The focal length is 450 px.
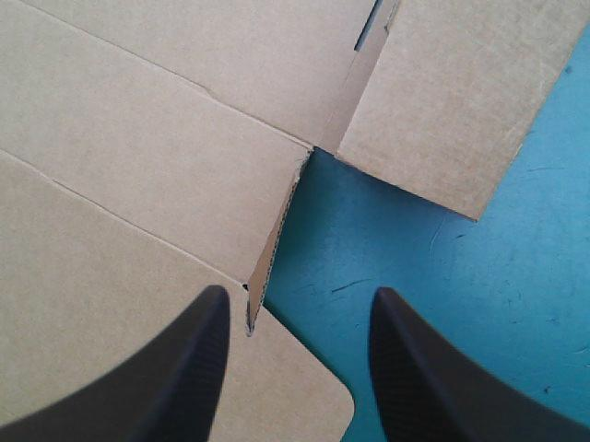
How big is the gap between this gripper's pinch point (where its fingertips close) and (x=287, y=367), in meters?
0.189

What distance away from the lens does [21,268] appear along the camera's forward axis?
1.081 feet

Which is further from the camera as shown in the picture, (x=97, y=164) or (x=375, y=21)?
(x=97, y=164)

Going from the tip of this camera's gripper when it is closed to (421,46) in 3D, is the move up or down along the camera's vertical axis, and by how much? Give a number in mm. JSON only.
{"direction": "up", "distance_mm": 99}

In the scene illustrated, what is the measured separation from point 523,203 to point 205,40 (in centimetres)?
21.3

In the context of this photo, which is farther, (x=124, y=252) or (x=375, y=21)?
(x=124, y=252)

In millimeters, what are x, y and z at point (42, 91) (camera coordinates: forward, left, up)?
(314, 171, 74)

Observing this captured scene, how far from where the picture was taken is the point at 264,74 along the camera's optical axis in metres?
0.282

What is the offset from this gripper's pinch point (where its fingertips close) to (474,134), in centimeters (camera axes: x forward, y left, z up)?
(10.0, -8.6, 6.4)

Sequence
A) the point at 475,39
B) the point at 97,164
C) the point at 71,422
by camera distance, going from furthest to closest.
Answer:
the point at 97,164
the point at 475,39
the point at 71,422

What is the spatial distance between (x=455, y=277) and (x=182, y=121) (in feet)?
0.640

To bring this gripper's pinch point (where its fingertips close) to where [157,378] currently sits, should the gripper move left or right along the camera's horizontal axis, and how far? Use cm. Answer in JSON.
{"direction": "left", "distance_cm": 2.4}

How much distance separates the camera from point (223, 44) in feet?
0.939

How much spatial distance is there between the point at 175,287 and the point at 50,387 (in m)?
0.130

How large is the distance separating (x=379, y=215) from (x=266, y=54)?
0.396 feet

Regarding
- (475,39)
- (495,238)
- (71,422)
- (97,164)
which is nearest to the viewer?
(71,422)

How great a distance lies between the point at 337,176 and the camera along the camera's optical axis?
279 mm

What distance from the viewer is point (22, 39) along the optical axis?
315 millimetres

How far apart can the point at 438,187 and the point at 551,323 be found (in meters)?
0.114

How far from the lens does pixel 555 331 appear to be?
26.1 cm

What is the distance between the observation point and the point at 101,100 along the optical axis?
30.5 cm

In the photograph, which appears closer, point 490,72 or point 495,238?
point 490,72

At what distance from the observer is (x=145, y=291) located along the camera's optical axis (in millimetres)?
310

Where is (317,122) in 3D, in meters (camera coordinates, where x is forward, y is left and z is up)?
(0.278, -0.015, 0.047)

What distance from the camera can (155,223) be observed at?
0.999 feet

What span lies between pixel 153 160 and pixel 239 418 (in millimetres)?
180

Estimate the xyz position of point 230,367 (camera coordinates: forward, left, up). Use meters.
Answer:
(0.303, 0.042, -0.111)
